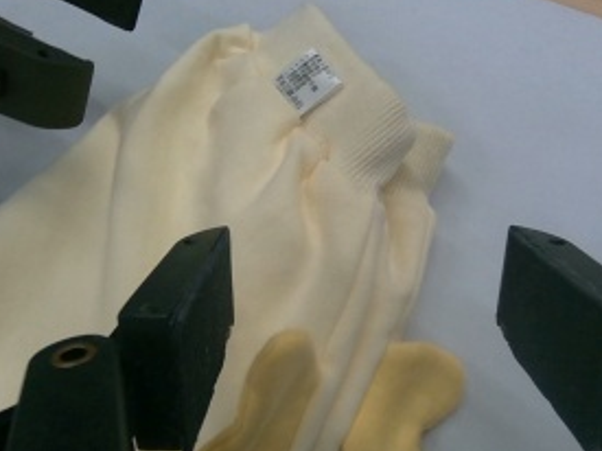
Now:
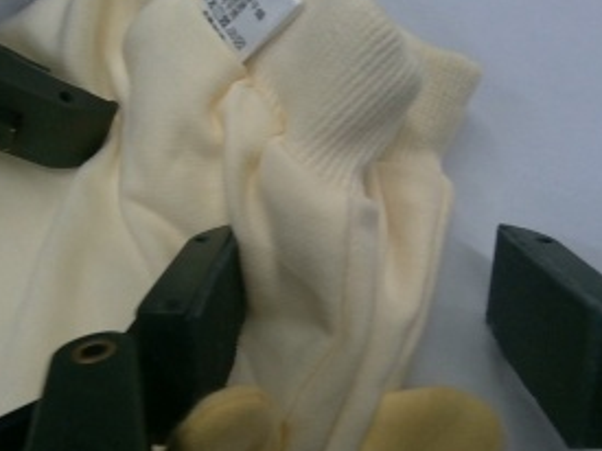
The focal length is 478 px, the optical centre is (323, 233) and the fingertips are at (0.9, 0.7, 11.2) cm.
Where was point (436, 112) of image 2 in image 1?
[423, 164]
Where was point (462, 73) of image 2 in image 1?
[441, 140]
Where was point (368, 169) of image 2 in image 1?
[382, 190]
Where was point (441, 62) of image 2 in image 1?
[426, 131]
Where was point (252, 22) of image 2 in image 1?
[309, 93]
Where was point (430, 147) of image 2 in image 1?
[419, 187]
